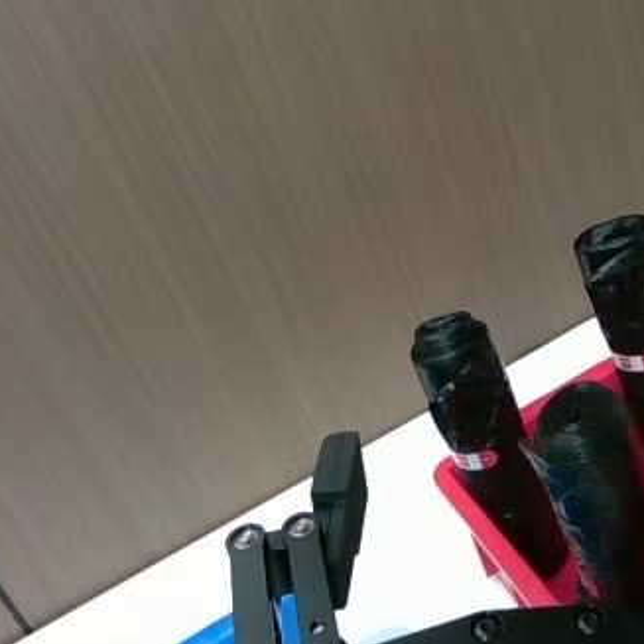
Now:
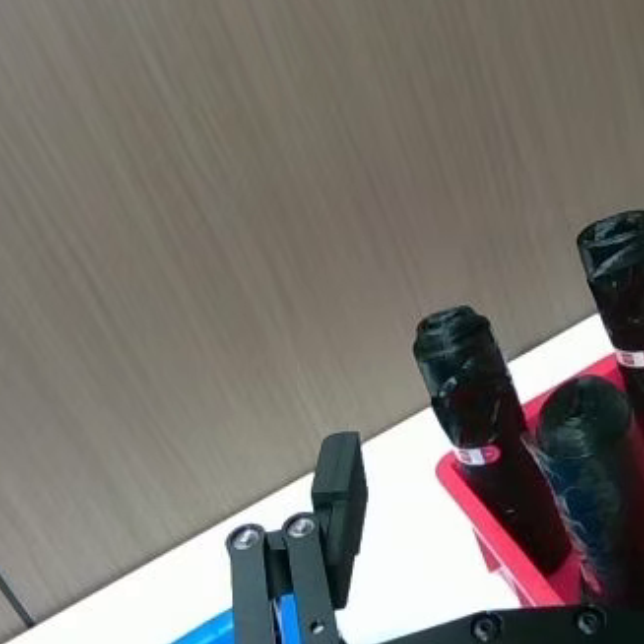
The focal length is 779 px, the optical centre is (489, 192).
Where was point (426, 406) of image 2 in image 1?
[424, 410]
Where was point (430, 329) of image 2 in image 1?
[428, 335]
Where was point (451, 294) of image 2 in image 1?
[449, 299]
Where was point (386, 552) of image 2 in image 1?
[386, 557]
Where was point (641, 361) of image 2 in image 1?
[638, 365]
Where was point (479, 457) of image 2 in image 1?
[477, 462]
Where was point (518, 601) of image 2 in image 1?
[517, 604]
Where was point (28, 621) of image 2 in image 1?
[26, 628]
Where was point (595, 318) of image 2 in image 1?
[593, 321]
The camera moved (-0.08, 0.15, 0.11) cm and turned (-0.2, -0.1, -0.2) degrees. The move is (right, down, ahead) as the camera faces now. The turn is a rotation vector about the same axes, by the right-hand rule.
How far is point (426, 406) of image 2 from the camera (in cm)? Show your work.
Match in image 1: (424, 410)
Lens distortion: small
With the camera's turn undone = (424, 410) rotated by (0.2, 0.1, 0.2) degrees = (425, 407)
Disparity in x = 425 - 426 = -1 px, too small to triangulate
Depth ≈ 62.5 cm
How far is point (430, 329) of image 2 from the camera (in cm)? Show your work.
Match in image 1: (428, 335)
Lens distortion: small
With the camera's turn undone = (428, 335) rotated by (0.2, 0.1, 0.2) degrees = (429, 332)
Disparity in y = 332 - 329 = 3 px, too small to triangulate
Depth ≈ 39.1 cm
